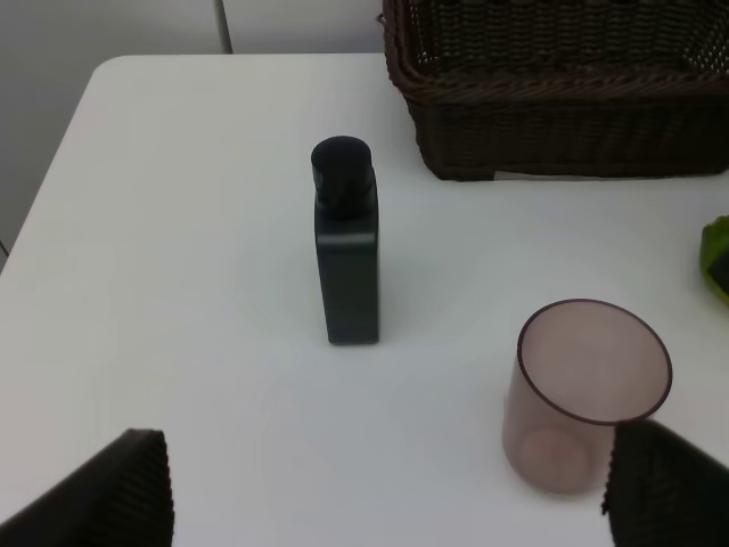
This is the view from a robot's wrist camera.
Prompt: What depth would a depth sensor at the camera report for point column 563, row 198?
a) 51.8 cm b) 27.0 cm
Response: a) 51.8 cm

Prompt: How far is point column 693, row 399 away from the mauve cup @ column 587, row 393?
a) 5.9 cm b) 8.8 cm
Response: b) 8.8 cm

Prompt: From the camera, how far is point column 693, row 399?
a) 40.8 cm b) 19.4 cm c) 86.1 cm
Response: a) 40.8 cm

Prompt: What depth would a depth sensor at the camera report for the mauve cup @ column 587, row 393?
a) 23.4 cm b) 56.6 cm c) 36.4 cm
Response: c) 36.4 cm

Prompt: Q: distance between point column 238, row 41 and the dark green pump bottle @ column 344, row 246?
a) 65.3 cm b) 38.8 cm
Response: b) 38.8 cm

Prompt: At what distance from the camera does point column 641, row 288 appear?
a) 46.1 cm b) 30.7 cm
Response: a) 46.1 cm

